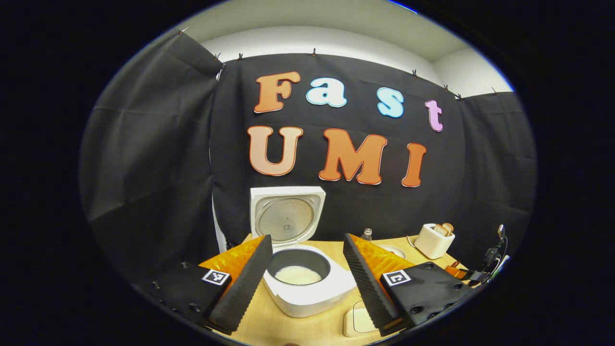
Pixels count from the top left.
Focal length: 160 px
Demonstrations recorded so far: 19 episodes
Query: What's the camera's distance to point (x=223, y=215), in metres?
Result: 0.915 meters.
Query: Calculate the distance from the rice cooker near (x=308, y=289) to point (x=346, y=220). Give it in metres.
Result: 0.608 meters.
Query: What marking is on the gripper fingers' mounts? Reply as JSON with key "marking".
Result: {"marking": "black and white square tags"}
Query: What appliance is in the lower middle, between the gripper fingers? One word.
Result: Cooker
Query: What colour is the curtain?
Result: Black
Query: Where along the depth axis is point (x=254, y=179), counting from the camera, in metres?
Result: 0.861 meters.
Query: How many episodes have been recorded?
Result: 19 episodes have been recorded so far.
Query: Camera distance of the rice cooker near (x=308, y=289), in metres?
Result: 0.284 meters.
